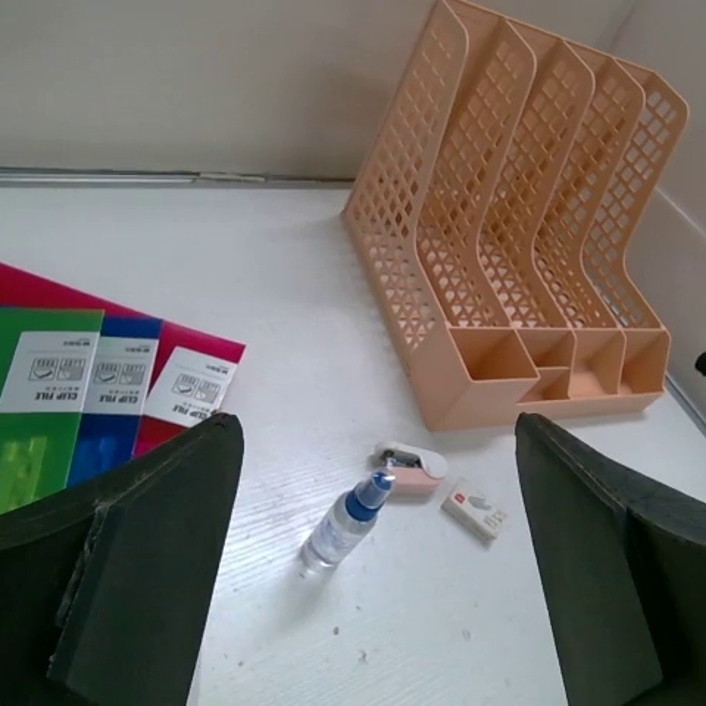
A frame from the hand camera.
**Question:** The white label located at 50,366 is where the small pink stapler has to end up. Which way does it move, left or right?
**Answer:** left

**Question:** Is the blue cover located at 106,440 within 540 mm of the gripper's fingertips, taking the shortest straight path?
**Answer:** yes

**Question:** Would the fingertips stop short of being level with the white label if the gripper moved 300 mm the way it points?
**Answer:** no

